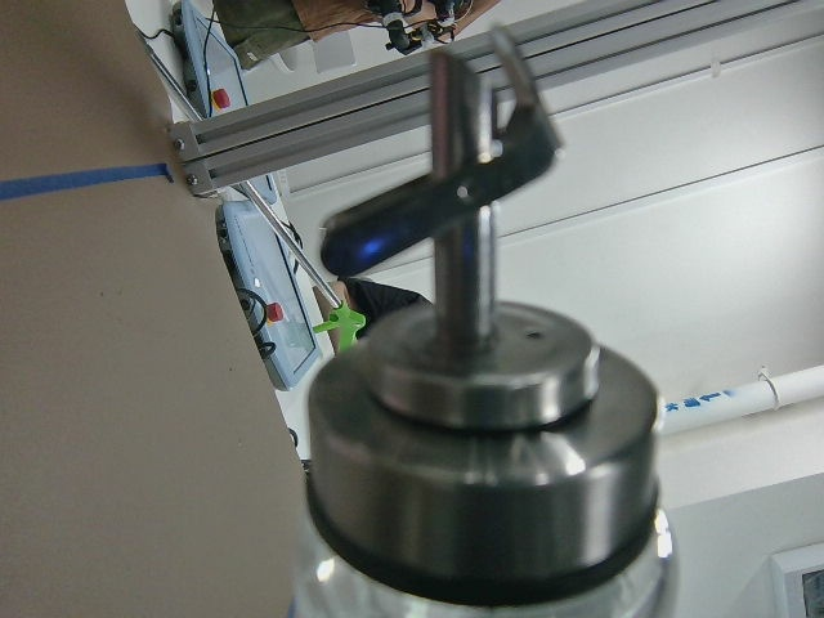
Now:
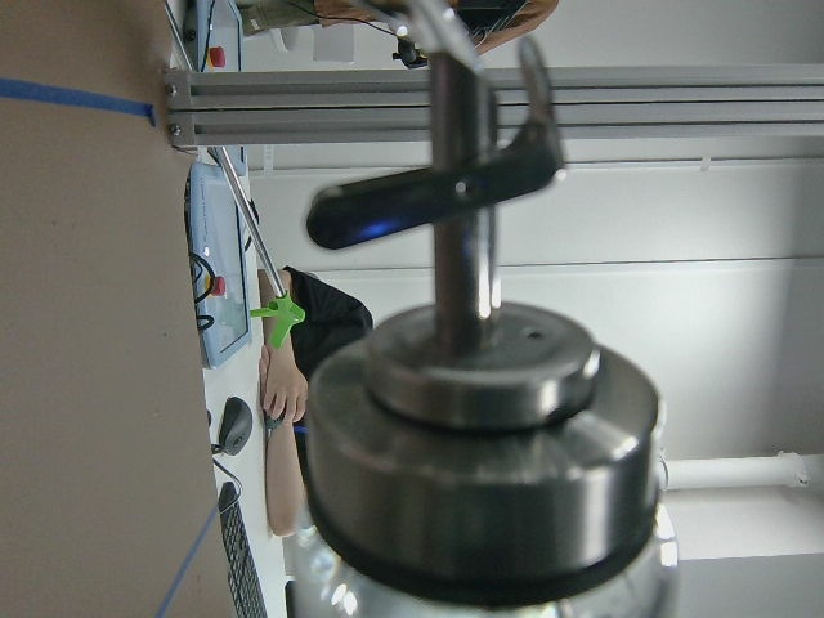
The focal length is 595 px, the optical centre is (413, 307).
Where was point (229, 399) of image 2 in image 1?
hidden
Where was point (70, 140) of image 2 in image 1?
[97, 217]
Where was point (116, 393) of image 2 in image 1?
[197, 433]
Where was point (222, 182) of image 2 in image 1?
[255, 214]
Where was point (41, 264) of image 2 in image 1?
[99, 334]
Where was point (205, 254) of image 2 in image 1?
[256, 285]
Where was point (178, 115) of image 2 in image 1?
[191, 165]
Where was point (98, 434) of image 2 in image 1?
[189, 474]
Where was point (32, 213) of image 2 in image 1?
[80, 290]
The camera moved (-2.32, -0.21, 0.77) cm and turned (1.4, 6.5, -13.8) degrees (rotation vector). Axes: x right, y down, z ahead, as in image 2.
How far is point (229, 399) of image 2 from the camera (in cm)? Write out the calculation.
In image 1: hidden, so can't triangulate
Estimated depth ≈ 102.3 cm
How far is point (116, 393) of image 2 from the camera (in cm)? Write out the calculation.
In image 1: (197, 433)
Lens distortion: small
Without the rotation = (197, 433) rotated by (-1.4, -6.5, 13.8) degrees = (89, 388)
Disparity in x = 89 - 116 = -27 px
Pixels from centre = 89 - 413 = -324 px
Depth = (focal length * move right - pixels from centre * move ahead) / disparity = (595 * (-2.32) - (-324) * 0.77) / (-27) = (-1380.4 - (-249.48)) / (-27) = -1130.92 / (-27) = 41.9 cm
